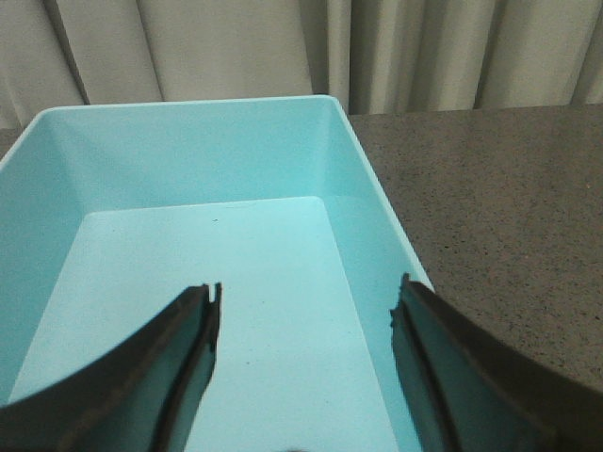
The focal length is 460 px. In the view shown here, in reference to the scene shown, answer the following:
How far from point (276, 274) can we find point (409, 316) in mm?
258

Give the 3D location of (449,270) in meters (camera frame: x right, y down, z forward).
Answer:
(0.118, 0.052, 0.370)

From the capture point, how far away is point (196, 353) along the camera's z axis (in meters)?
0.102

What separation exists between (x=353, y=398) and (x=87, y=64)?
46.0cm

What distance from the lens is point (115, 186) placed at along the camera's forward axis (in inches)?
16.28

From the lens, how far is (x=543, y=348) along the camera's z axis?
1.017 feet

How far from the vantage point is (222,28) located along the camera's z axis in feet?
1.746

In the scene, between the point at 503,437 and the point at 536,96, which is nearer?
the point at 503,437

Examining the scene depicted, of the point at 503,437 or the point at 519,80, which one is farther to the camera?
the point at 519,80

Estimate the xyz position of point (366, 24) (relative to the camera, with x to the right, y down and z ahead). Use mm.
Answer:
(78, -219, 562)

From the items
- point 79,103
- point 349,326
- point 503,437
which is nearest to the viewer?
point 503,437

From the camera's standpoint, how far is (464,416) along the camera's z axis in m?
0.080

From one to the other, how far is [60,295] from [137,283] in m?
0.053

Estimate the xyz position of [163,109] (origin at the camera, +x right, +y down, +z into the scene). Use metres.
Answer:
(-0.114, -0.078, 0.381)

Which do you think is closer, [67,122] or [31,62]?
[67,122]

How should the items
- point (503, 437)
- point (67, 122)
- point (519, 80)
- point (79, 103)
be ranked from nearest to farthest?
point (503, 437), point (67, 122), point (79, 103), point (519, 80)

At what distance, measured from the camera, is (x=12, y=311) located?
29.0 centimetres

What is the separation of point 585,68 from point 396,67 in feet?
0.851

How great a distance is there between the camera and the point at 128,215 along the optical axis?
0.421 m

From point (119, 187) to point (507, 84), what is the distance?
0.507 metres

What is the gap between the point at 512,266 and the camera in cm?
37.5

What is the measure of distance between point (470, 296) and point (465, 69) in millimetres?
358

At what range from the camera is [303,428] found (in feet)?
0.858
